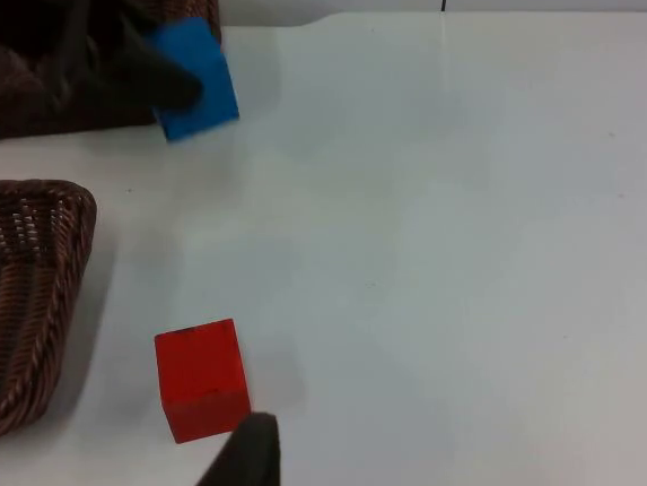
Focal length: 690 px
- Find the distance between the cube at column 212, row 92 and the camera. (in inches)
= 16.3
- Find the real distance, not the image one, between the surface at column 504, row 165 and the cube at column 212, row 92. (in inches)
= 10.7
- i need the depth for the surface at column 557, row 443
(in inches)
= 16.1
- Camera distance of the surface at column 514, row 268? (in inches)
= 19.7
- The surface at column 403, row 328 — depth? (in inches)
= 18.4
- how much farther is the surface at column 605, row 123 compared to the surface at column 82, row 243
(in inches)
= 6.5
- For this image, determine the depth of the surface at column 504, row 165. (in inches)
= 22.7
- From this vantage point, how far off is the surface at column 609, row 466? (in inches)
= 15.7
